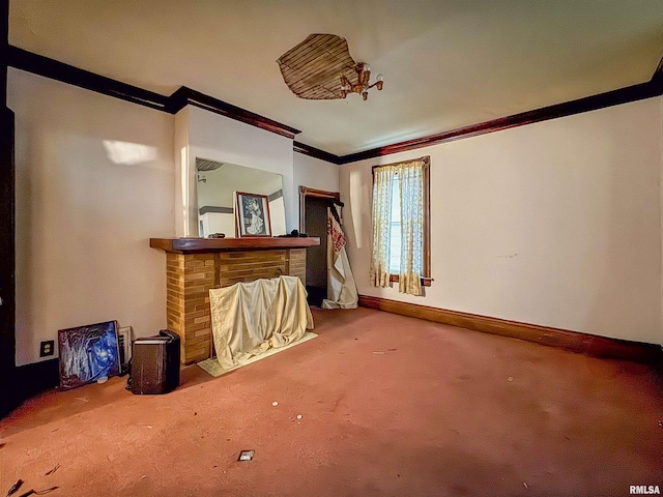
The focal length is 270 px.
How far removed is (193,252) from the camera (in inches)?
104

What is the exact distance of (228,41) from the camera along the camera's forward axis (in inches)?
79.9

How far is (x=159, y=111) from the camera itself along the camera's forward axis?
2.86 meters

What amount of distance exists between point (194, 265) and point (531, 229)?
150 inches

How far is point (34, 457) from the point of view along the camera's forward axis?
152 centimetres

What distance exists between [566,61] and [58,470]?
441cm

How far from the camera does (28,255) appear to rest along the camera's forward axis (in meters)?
2.17

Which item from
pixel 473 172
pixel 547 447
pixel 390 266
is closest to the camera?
pixel 547 447

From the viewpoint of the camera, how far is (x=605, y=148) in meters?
2.85

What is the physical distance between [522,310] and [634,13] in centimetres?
280

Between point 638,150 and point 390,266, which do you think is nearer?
point 638,150

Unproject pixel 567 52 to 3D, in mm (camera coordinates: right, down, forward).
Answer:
(1847, -1539, 2148)

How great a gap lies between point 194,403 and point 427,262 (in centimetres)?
334

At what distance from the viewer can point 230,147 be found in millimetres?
3100

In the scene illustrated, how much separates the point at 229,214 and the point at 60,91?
1.66 metres

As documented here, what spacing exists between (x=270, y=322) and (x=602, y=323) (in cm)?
358

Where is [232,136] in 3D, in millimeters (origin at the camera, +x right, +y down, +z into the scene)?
(-1124, -1277, 3115)

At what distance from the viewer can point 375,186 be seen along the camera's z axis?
4.57 meters

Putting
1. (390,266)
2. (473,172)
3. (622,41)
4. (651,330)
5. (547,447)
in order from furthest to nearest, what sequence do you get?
1. (390,266)
2. (473,172)
3. (651,330)
4. (622,41)
5. (547,447)

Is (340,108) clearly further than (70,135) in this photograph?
Yes

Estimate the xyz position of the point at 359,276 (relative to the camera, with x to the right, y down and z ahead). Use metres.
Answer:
(0.51, 0.51, 4.91)

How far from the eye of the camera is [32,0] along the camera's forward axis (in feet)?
5.48

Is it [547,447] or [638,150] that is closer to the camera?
[547,447]
